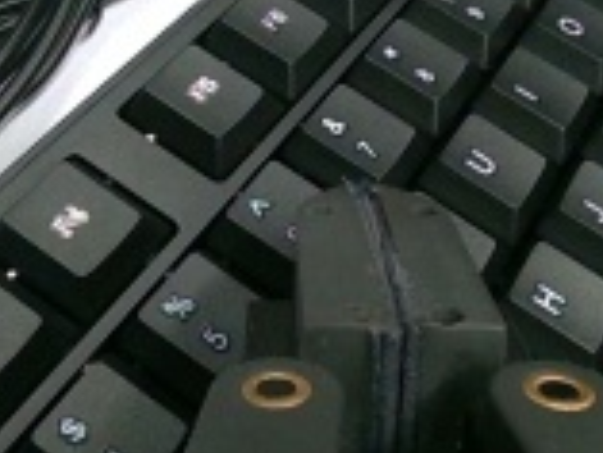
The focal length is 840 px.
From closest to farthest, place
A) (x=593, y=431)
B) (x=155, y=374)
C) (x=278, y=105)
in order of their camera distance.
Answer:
(x=593, y=431) → (x=155, y=374) → (x=278, y=105)

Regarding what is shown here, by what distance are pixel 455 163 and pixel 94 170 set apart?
54 mm

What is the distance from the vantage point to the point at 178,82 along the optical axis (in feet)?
0.41

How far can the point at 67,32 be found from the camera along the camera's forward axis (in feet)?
0.47

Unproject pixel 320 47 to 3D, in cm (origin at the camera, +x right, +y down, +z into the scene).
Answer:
(0.3, -2.9, 13.5)

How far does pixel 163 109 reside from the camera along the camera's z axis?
12.3 centimetres

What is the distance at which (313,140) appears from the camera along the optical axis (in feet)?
0.41

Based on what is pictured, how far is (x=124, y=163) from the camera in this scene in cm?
12.0

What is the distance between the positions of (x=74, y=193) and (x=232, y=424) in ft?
0.19

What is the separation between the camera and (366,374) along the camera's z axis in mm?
73

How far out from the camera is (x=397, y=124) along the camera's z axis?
129mm

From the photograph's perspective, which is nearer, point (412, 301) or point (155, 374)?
point (412, 301)

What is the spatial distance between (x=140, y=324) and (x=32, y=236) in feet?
0.06

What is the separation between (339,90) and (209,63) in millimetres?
21

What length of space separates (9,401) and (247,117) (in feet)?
0.17

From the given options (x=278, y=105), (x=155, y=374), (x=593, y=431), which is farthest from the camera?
(x=278, y=105)

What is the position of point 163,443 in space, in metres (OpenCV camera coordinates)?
(-0.016, 0.025, 0.098)

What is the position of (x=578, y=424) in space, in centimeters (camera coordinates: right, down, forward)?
(2.1, 1.5, 6.5)

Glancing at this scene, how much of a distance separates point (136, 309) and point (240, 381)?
0.04 metres

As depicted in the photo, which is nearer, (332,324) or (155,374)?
(332,324)

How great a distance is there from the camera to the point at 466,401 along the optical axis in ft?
0.24

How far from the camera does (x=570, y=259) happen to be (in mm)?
123
